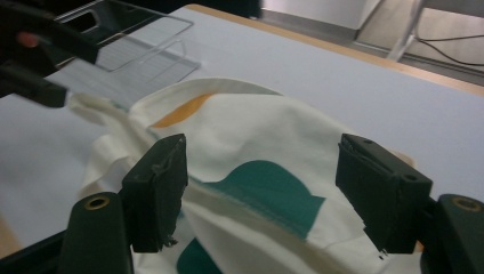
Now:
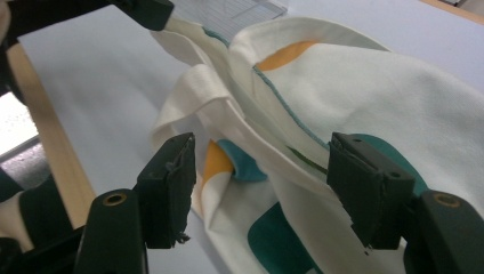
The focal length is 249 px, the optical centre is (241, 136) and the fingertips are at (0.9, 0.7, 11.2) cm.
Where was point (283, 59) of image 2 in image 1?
[188, 112]
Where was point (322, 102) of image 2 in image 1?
[219, 141]
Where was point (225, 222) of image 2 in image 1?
[154, 257]
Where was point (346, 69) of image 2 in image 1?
[234, 112]
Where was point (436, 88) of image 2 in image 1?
[297, 117]
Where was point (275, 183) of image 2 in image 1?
[191, 220]
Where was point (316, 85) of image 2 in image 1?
[214, 128]
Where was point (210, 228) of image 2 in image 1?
[139, 266]
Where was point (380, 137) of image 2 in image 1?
[269, 160]
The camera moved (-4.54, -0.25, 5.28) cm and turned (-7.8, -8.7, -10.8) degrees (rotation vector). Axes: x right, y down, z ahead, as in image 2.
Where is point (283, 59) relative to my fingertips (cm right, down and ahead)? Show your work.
Same point in image 1: (188, 112)
Lens distortion: small
Without the rotation = (188, 112) rotated by (7.8, 8.7, 10.8) degrees = (234, 72)
Shift in x = 234 - 283 = -49 px
Pixels from centre = 234 - 241 = -7 px
Depth = (focal length * move right - pixels from centre * move ahead) / shift = (249 * (-4.54) - (-7) * 5.28) / (-49) = (-1130.46 - (-36.96)) / (-49) = -1093.5 / (-49) = 22.3 cm
Right of the camera = (x - centre x) * depth / focal length = (283 - 241) * 22.3 / 249 = 3.8 cm
Down from the camera = (y - centre y) * depth / focal length = (59 - 136) * 22.3 / 249 = -6.9 cm
From the fingertips = (right, down, depth) - fingertips = (3.8, -6.9, 22.3) - (0.9, 0.7, 11.2) = (2.9, -7.6, 11.1) cm
Would the fingertips close on that exact spot? no
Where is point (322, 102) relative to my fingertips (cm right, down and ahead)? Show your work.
Same point in image 1: (219, 141)
Lens distortion: small
Without the rotation = (219, 141) rotated by (7.8, 8.7, 10.8) degrees = (259, 106)
Shift in x = 259 - 322 = -63 px
Pixels from centre = 259 - 241 = 18 px
Depth = (focal length * move right - pixels from centre * move ahead) / shift = (249 * (-4.54) - 18 * 5.28) / (-63) = (-1130.46 - 95.04) / (-63) = -1225.5 / (-63) = 19.5 cm
Right of the camera = (x - centre x) * depth / focal length = (322 - 241) * 19.5 / 249 = 6.3 cm
Down from the camera = (y - centre y) * depth / focal length = (102 - 136) * 19.5 / 249 = -2.7 cm
From the fingertips = (right, down, depth) - fingertips = (6.3, -2.7, 19.5) - (0.9, 0.7, 11.2) = (5.4, -3.4, 8.3) cm
Would the fingertips close on that exact spot? no
